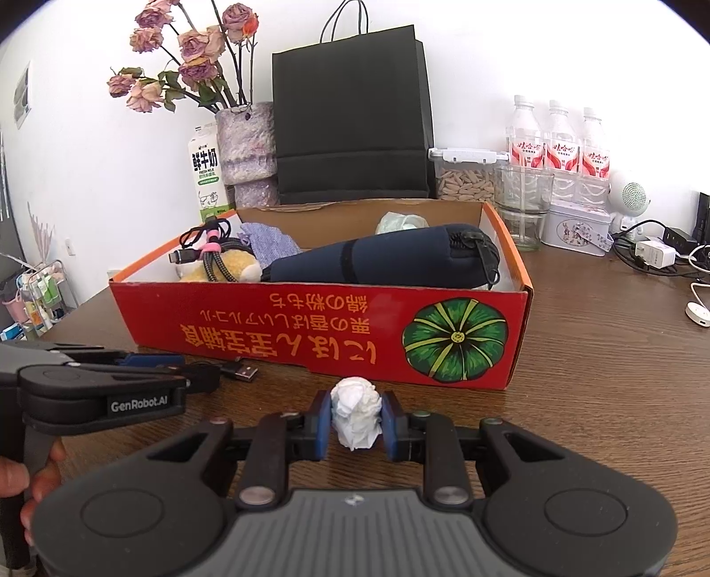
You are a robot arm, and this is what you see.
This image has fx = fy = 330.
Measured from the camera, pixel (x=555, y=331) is 0.241 meters away.
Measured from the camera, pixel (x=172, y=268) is 0.308 meters away.
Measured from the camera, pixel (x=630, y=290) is 0.291 meters away.
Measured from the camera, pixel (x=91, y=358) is 0.171 meters away.
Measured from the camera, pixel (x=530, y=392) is 0.189 meters away.
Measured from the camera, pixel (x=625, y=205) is 0.384 meters away.
